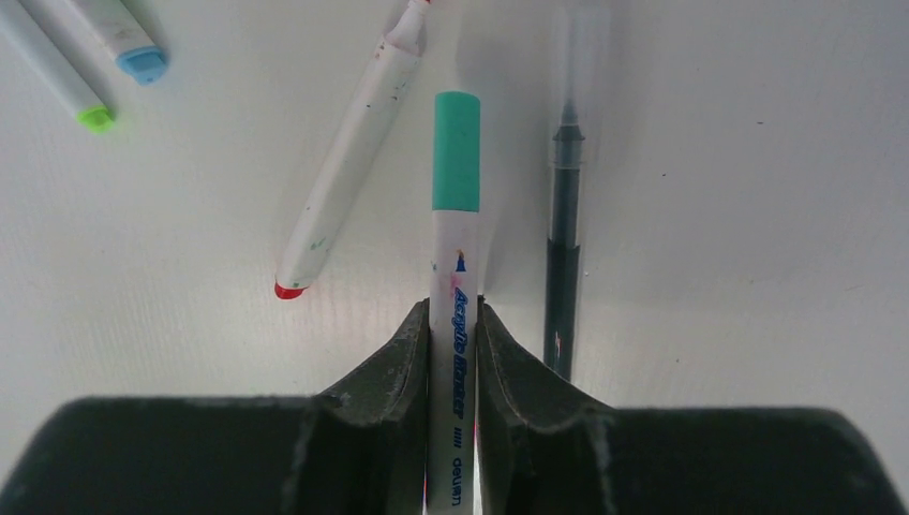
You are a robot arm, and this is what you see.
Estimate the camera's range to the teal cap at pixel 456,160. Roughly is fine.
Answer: 0.12 meters
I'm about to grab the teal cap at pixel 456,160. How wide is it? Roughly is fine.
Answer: 0.01 meters
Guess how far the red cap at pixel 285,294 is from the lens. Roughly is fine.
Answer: 0.16 meters
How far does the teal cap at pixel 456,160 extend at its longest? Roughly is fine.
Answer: 0.03 meters
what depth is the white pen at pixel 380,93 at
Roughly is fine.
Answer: 0.13 meters
